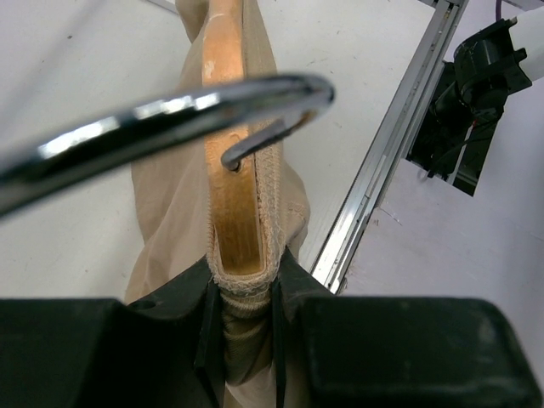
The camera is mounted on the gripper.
Question: Need depth of the spot at pixel (380, 202) from the camera. In millimetres, please. No need to be exact.
Answer: 474

Question: Find the distance between the spot at pixel (79, 245) and the camera. In millimetres, please. No need to be exact.
Answer: 418

Question: In terms of distance from the camera, by what margin does the spot at pixel (382, 59) exceed the spot at pixel (239, 162), in millimetres? No need to be exact.
Answer: 452

Question: Between the spot at pixel (79, 245) and the spot at pixel (380, 202), what's the distance, in millimetres? No need to be exact.
Answer: 406

Question: distance camera the spot at pixel (509, 268)
In millimetres, please. No need to be exact.
Answer: 469

Question: Report the point-to-point distance between the spot at pixel (382, 59) and the spot at pixel (331, 169). In millimetres, please. No need to be exact.
Answer: 226

